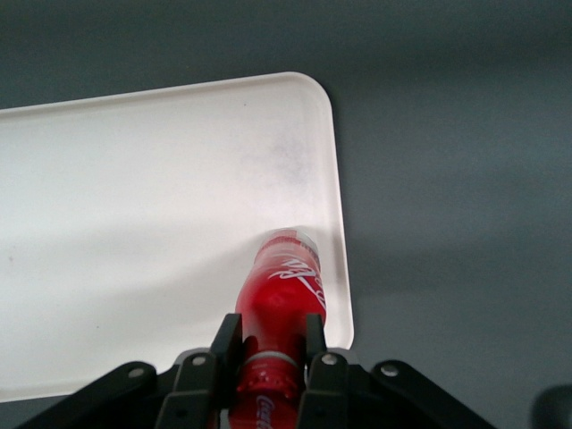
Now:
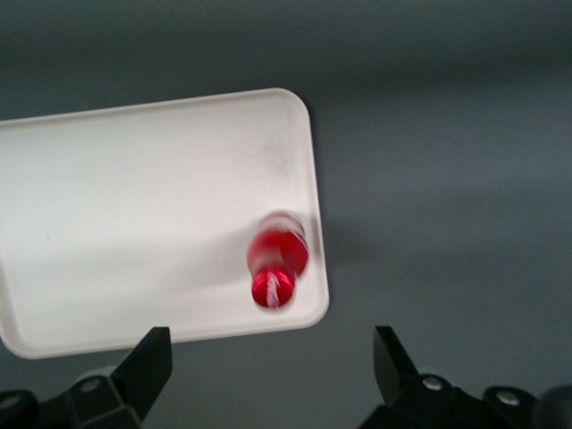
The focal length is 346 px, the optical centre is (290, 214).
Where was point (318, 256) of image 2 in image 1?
[342, 285]
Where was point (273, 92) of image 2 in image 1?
[285, 77]
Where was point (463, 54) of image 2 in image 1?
[532, 24]
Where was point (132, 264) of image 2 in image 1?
[113, 292]
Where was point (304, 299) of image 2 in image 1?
hidden
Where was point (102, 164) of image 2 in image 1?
[72, 169]
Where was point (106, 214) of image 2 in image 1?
[80, 232]
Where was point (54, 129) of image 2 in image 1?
[11, 126]
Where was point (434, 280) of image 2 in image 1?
[484, 310]
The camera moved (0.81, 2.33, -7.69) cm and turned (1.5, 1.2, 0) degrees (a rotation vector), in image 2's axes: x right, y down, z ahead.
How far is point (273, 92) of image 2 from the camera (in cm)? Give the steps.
Match in image 1: (285, 77)
Lens distortion: small
Without the rotation = (285, 77) rotated by (-1.5, -1.2, 0) degrees = (278, 87)
Parallax in x = 278 - 273 = 5 px, too small to triangulate
Depth ≈ 36.4 cm
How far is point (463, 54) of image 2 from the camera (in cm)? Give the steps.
Match in image 1: (532, 24)
Lens distortion: small
Without the rotation = (532, 24) rotated by (-1.5, -1.2, 0) degrees = (518, 38)
Parallax in x = 518 - 463 = 55 px
Pixels from centre = 518 - 290 = 228 px
Depth = (focal length × move right - pixels from centre × move ahead) / parallax = (346 × 0.81 - 228 × (-7.69)) / 55 = (280.26 - (-1753.32)) / 55 = 2033.58 / 55 = 37.0 cm
